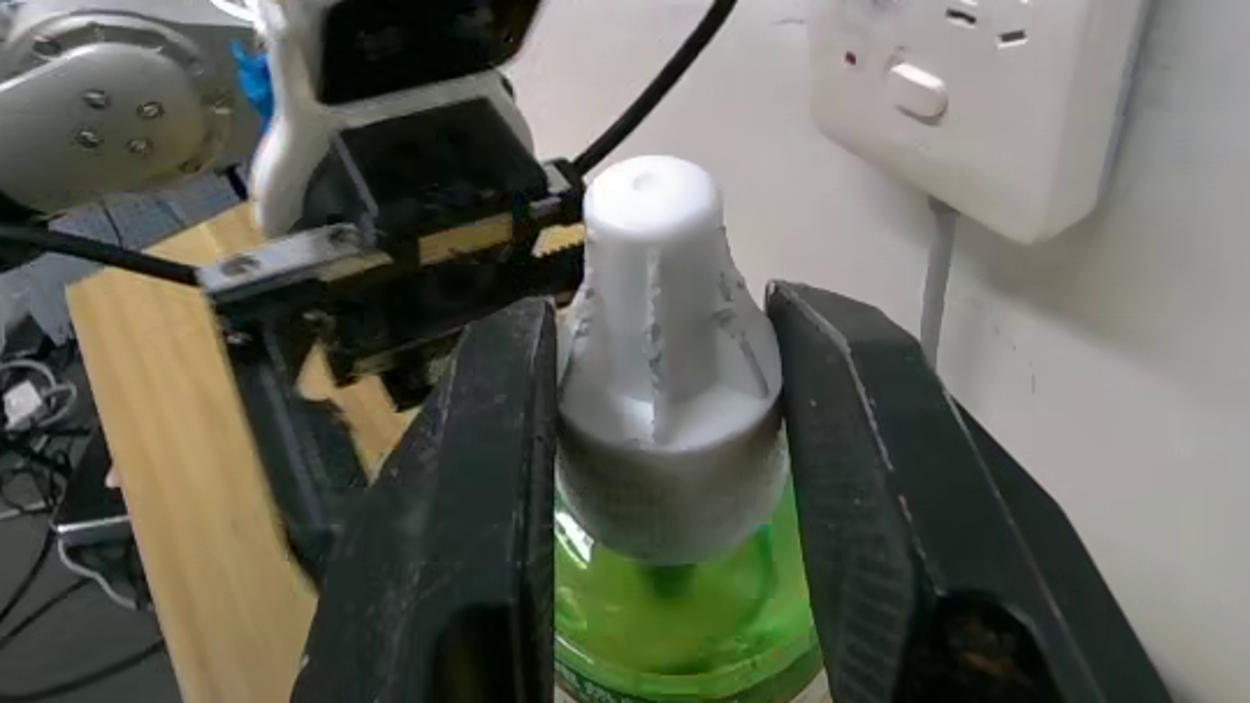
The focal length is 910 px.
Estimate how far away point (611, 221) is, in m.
0.085
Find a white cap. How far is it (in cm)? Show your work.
Location: (671, 465)
Opposite edges: (672, 158), (672, 562)
Apparent span = 562 − 158 = 404 px
Physical span ≈ 4.3 cm
Distance from the camera = focal length × physical span ÷ apparent span = 910 × 4.3 ÷ 404 = 9.7 cm
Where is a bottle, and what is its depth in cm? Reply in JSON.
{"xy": [687, 646], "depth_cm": 10.1}
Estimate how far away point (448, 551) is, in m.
0.063
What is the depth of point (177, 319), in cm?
56.2
